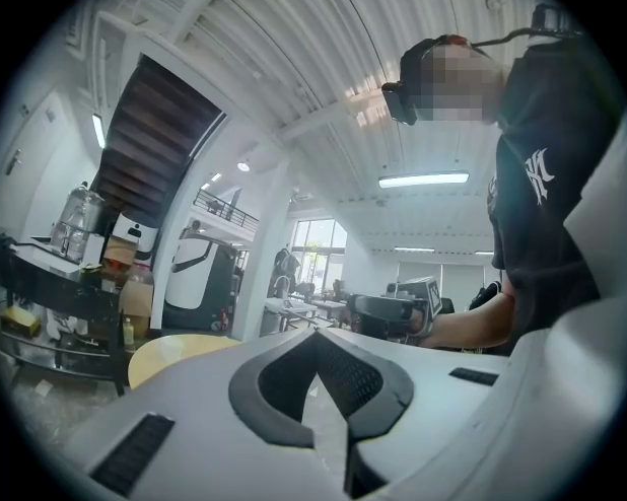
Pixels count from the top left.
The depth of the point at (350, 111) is 1355 mm.
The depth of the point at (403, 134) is 1435 mm.
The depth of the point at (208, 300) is 1333 mm.
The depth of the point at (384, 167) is 2078 mm.
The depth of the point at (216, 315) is 1379 mm.
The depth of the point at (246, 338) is 1293 mm.
